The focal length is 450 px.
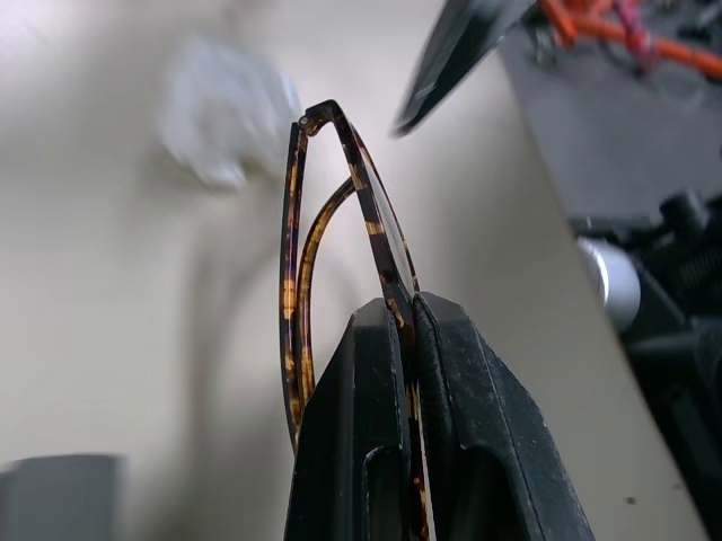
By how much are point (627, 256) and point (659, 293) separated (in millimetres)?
42

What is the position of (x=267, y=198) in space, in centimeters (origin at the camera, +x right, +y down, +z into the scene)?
(-3.5, -2.7, 16.5)

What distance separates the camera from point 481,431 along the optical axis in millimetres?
60

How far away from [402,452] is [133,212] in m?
0.131

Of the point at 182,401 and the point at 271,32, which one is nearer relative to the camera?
the point at 182,401

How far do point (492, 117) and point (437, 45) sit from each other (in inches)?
5.33

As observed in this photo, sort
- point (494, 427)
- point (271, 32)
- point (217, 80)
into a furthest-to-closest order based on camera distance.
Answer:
point (271, 32) → point (217, 80) → point (494, 427)

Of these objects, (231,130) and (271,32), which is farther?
(271,32)

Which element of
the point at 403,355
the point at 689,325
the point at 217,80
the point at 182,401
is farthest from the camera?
the point at 689,325

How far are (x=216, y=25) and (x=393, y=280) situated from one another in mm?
183

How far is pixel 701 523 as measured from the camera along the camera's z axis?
0.144m

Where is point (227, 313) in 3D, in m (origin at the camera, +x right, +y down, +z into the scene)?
(-0.043, 0.013, 0.141)

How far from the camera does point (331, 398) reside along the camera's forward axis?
6.7 centimetres

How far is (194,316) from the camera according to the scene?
5.43 inches

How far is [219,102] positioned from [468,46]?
0.092m

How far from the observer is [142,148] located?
0.534 feet

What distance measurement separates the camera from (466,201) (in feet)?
0.628

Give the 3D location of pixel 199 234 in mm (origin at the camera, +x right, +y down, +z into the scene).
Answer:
(-56, -13, 151)

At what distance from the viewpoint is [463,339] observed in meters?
0.074

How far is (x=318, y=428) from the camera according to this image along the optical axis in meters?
0.063

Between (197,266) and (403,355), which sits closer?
(403,355)

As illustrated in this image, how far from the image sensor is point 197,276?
0.473 feet

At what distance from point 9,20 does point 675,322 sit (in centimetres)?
39.7
